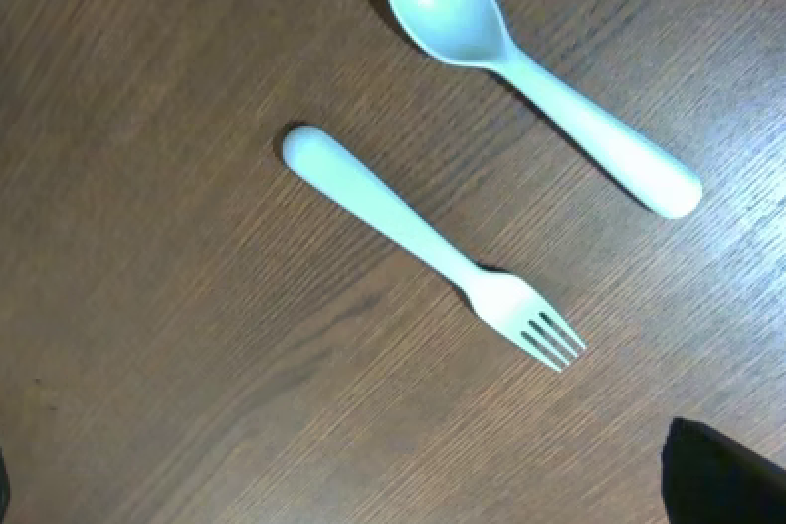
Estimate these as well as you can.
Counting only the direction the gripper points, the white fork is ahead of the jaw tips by 7in.
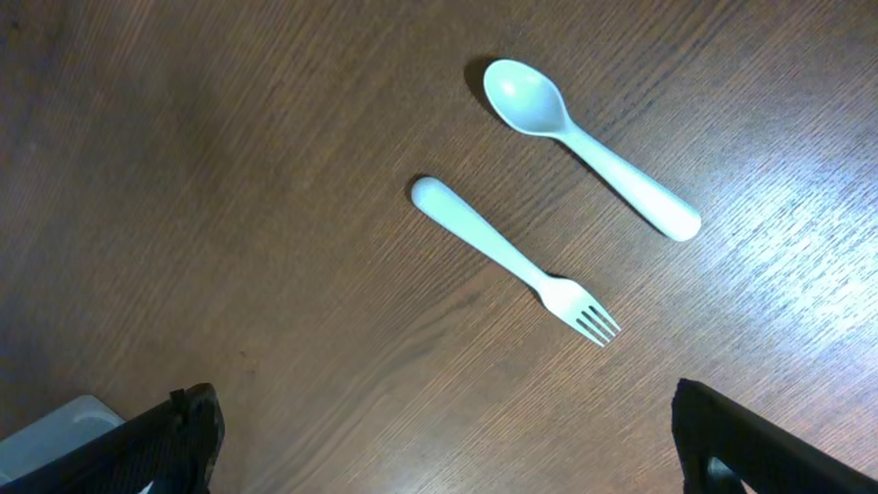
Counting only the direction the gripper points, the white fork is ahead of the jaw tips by 7in.
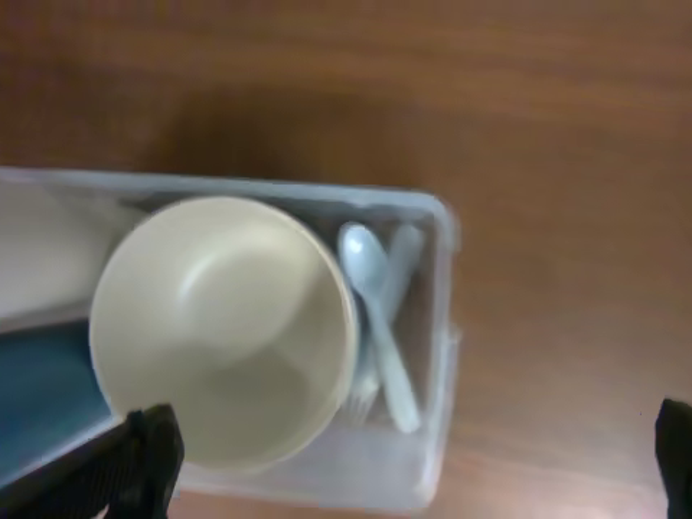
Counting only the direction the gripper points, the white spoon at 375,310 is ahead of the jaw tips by 10in.
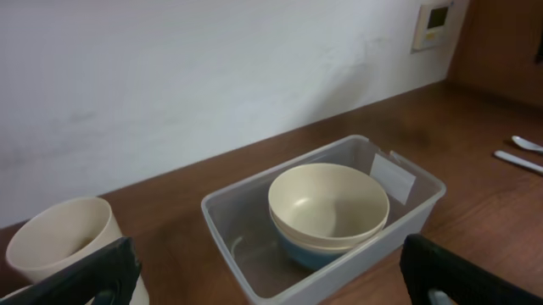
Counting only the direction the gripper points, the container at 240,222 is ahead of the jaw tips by 11in.
